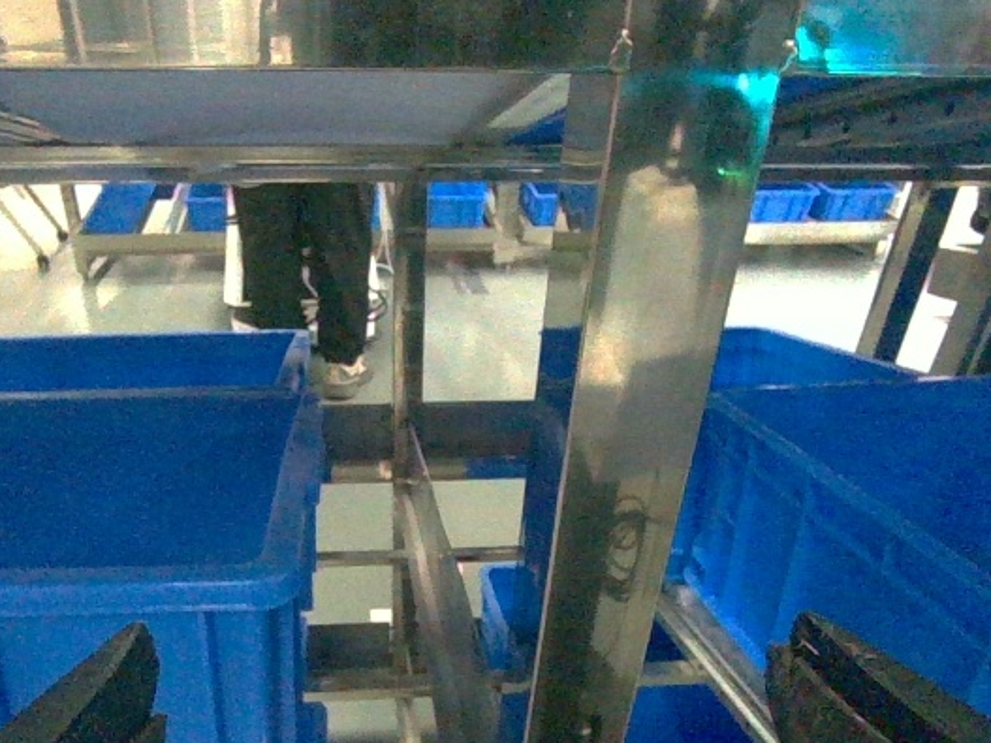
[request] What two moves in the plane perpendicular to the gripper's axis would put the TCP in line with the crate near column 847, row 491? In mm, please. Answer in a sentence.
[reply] In the gripper's own frame, pointing the fingers straight at the crate near column 847, row 491 calls for a shift of 248 mm right and 166 mm down.
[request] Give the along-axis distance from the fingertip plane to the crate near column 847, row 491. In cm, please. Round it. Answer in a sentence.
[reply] The approach-axis offset between the TCP and the crate near column 847, row 491 is 29 cm.
